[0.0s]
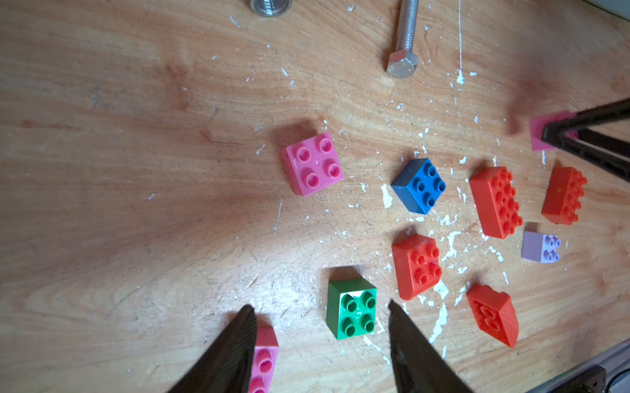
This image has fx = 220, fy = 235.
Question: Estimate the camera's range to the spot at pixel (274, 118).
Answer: 0.149 metres.

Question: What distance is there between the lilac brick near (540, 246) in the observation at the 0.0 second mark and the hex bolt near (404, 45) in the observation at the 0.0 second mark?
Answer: 0.271 metres.

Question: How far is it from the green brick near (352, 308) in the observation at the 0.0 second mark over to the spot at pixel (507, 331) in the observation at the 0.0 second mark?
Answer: 0.178 metres.

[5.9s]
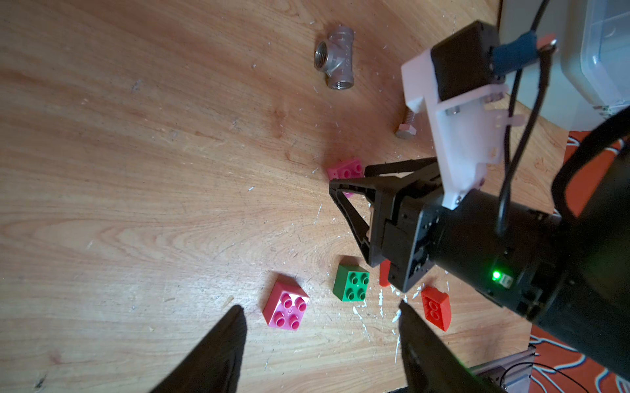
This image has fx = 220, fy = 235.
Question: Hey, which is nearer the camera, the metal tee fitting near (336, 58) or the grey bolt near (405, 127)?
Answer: The metal tee fitting.

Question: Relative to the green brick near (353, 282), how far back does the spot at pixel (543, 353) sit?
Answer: 0.365 metres.

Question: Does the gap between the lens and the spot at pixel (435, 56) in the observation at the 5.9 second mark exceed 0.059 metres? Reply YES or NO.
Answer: YES.

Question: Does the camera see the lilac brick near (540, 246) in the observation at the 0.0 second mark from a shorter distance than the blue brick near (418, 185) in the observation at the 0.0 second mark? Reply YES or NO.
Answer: NO.

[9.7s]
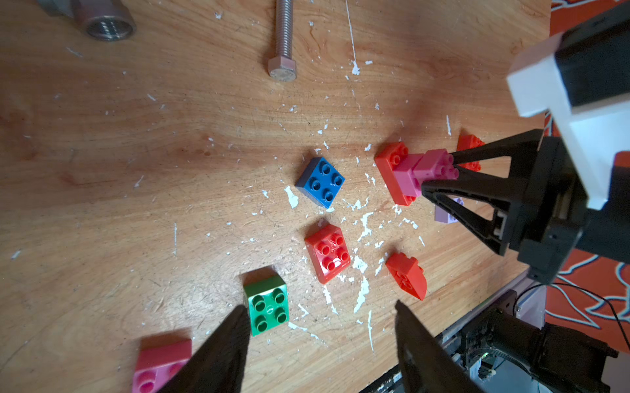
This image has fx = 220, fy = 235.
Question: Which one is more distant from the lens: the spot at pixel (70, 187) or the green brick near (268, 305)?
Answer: The green brick near (268, 305).

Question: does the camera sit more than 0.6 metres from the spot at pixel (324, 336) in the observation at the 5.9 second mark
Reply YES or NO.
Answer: NO.

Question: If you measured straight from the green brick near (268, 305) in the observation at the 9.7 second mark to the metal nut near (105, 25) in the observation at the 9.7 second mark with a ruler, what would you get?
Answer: 0.198 metres.

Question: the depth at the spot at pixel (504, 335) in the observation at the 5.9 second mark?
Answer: 0.499 metres.

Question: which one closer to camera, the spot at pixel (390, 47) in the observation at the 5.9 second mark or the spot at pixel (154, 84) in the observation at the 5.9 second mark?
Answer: The spot at pixel (154, 84) in the observation at the 5.9 second mark.

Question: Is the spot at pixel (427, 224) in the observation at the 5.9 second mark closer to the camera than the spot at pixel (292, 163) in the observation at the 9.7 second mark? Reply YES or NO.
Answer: YES.

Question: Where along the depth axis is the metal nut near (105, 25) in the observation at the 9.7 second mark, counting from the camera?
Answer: 0.125 metres.

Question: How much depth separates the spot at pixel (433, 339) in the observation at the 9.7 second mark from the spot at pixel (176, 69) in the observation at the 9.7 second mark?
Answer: 0.078 metres.

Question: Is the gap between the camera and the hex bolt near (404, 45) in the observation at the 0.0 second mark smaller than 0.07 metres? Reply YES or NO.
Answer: NO.

